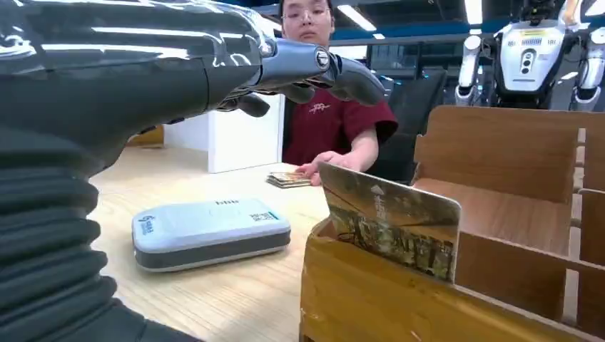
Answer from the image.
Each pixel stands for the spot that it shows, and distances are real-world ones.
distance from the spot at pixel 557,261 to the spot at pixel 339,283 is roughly 8.3 cm
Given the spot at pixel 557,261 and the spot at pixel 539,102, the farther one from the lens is the spot at pixel 539,102.
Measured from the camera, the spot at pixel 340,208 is 13.0 cm away.
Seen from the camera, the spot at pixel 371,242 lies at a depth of 13.0 cm.
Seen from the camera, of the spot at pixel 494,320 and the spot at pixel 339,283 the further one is the spot at pixel 339,283.
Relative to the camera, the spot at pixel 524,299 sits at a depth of 12.3 cm.
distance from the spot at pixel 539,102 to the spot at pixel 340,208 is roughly 193.7 cm
